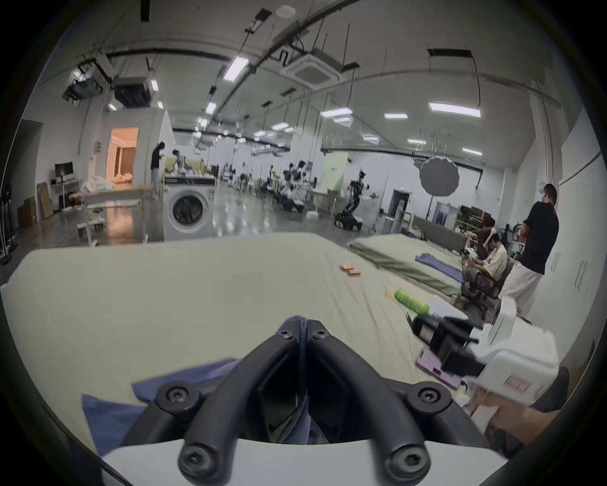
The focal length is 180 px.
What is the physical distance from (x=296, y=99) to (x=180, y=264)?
7.36 metres

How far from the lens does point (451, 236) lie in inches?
98.35

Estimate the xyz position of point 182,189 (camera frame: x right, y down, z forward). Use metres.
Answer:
(-1.272, -0.561, 1.542)

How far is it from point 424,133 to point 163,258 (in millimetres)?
11067

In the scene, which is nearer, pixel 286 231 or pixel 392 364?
pixel 392 364

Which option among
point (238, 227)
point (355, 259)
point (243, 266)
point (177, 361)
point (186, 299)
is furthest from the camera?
point (238, 227)

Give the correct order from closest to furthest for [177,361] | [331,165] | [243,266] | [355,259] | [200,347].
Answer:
[177,361] < [200,347] < [243,266] < [355,259] < [331,165]

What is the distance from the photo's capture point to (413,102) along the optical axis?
15.760ft

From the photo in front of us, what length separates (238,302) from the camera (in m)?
0.48

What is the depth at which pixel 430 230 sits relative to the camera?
2.81 m

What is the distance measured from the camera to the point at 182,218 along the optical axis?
172.3 centimetres

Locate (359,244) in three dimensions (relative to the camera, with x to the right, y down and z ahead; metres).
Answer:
(0.576, 0.014, 1.791)

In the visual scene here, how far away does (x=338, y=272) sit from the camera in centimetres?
79.3

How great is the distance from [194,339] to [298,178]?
5111 millimetres

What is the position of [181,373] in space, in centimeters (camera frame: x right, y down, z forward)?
(-23.1, 24.6, 22.6)

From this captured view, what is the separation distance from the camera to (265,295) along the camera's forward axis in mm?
537

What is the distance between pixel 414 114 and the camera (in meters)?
5.60

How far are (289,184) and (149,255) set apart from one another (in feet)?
17.22

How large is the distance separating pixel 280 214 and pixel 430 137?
29.605 ft

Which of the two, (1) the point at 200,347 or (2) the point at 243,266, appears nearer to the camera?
(1) the point at 200,347

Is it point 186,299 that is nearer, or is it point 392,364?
point 392,364

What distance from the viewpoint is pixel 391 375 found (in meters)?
0.31

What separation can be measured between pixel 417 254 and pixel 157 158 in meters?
6.11
